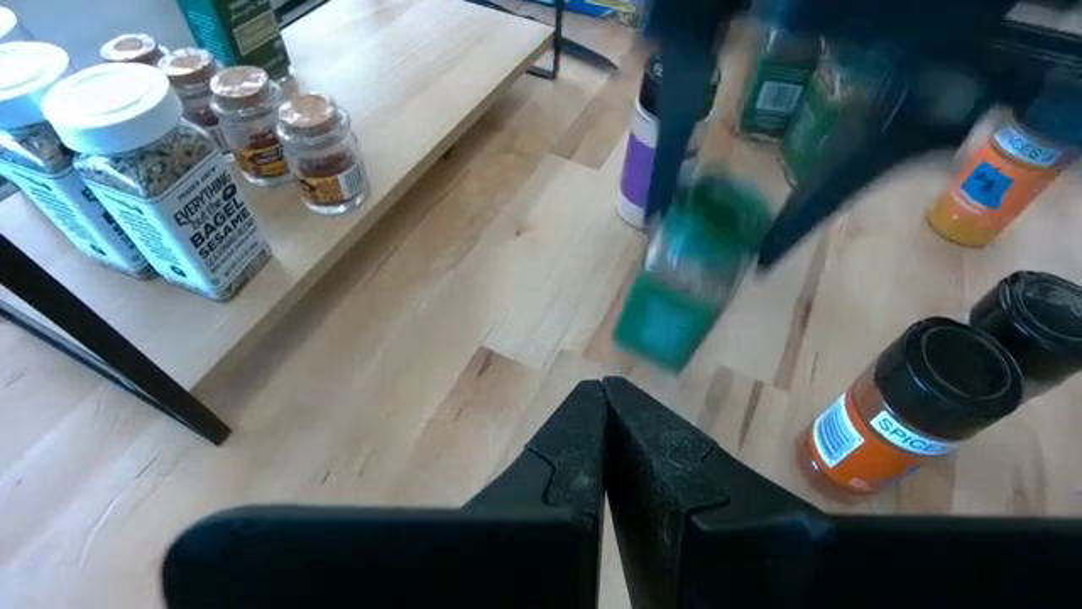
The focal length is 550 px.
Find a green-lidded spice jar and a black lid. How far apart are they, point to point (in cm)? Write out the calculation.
Green-lidded spice jar: pixel (704, 242), depth ≈ 21.2 cm
Black lid: pixel (949, 378), depth ≈ 20.5 cm
Difference in the image plane ≈ 10.5 cm
Depth difference = 21.2 - 20.5 = 0.7 cm
Straight-line distance = √(difference in the image plane² + depth difference²) = √(10.5² + 0.7²) = 10.5 cm
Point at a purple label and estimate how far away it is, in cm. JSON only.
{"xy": [639, 153], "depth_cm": 34.8}
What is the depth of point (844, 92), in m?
0.361
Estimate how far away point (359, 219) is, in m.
0.328
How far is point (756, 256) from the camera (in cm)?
22.2
